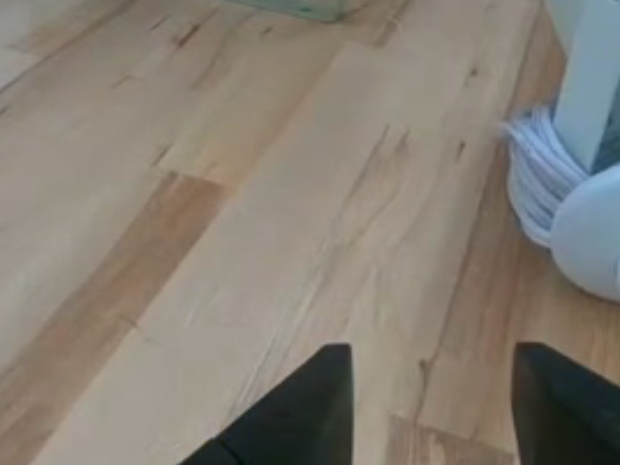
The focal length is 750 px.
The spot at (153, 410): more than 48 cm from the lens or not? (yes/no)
no

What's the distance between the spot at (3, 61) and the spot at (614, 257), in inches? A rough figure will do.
approximately 12 in

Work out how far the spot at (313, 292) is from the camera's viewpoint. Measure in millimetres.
approximately 277 mm

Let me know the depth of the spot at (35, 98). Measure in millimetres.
approximately 362 mm

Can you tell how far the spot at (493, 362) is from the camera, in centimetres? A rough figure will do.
approximately 25 cm

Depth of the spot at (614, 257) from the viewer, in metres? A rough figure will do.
approximately 0.25 m

